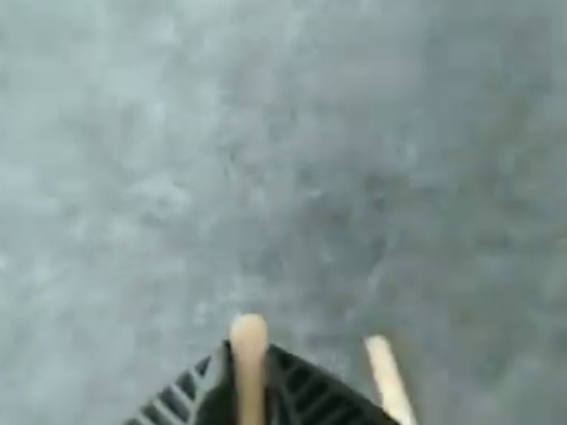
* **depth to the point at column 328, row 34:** 16.1 cm
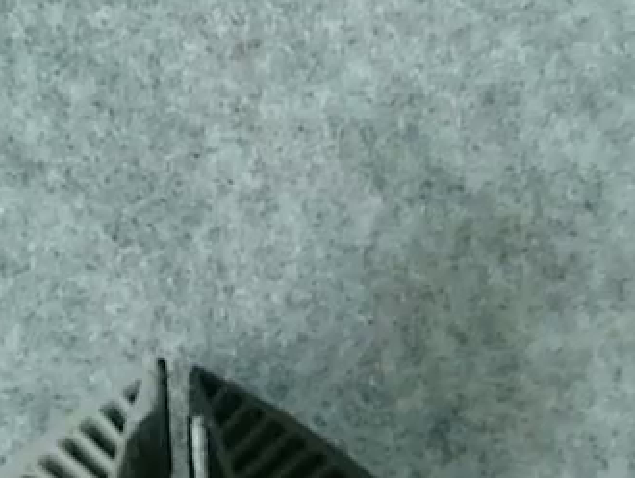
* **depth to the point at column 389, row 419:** 15.0 cm
